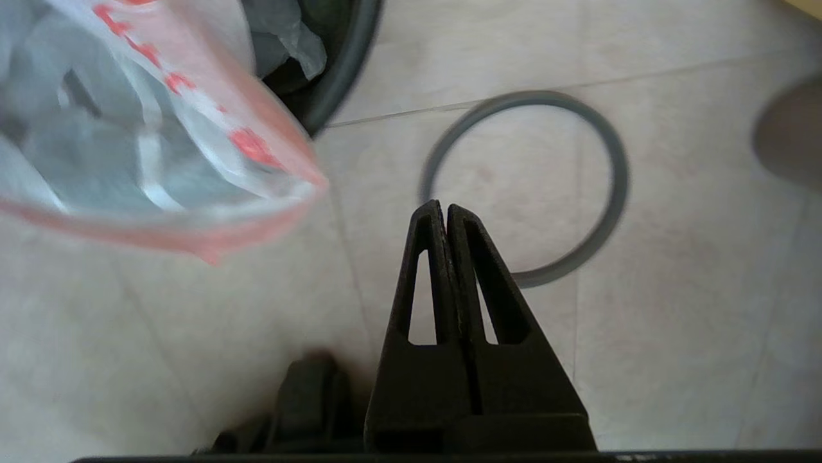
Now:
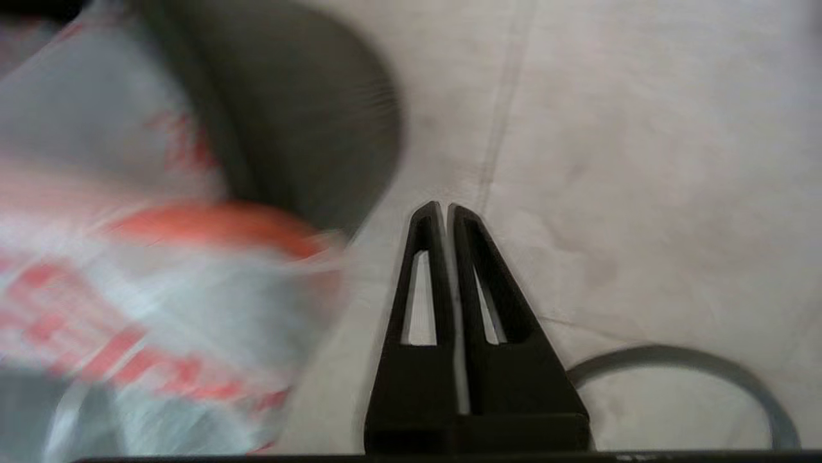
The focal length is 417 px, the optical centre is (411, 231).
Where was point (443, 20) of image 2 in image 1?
out of view
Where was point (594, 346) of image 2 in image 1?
[437, 121]
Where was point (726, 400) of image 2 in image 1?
[555, 121]
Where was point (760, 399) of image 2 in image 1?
[574, 106]
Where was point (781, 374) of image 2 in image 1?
[581, 79]
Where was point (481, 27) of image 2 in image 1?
out of view
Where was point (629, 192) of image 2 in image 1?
out of view
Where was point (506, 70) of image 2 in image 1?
out of view
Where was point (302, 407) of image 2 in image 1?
[244, 294]
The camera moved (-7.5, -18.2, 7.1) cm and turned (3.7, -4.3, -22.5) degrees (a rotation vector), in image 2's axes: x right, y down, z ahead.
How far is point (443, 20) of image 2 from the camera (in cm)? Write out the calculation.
Match in image 1: out of view, so can't triangulate
Depth by eye ≈ 33.4 cm
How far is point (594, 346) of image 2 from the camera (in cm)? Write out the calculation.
Match in image 1: (437, 121)
Lens distortion: small
Without the rotation = (437, 121) rotated by (-3.7, 4.3, 22.5) degrees = (502, 172)
Shift in y = 172 − 346 = -174 px
Pixels from centre = 172 − 231 = -59 px
Depth = (focal length × move down − pixels from centre × move ahead) / shift = (417 × (-18.2) − (-59) × 7.1) / (-174) = (-7589.4 − (-418.9)) / (-174) = -7170.5 / (-174) = 41.2 cm
